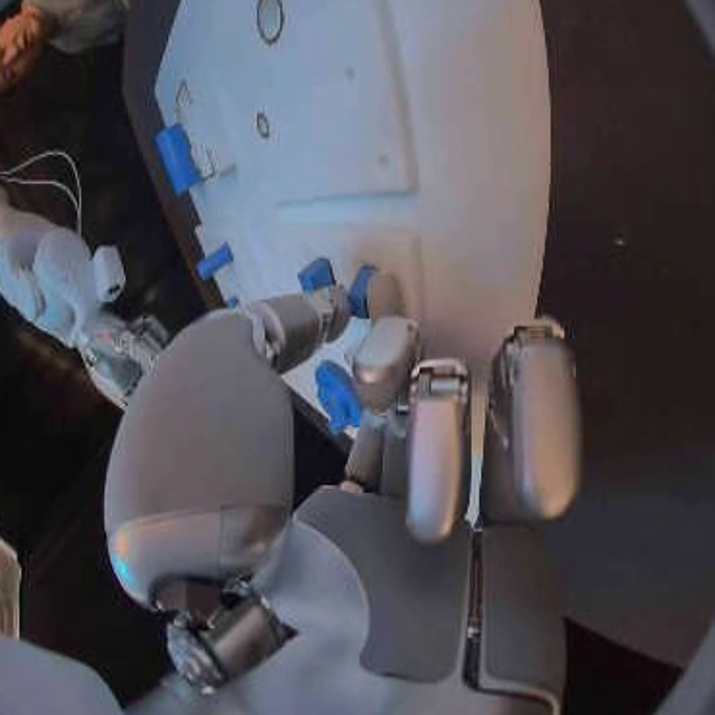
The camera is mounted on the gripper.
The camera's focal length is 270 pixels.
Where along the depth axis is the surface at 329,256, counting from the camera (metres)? around 0.149 metres
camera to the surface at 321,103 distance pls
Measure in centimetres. around 9.3 centimetres
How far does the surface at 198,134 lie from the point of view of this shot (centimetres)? around 15.2 centimetres
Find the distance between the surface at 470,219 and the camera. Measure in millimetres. around 91 millimetres
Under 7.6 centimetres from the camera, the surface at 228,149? no
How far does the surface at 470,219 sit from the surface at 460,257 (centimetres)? around 1.5 centimetres
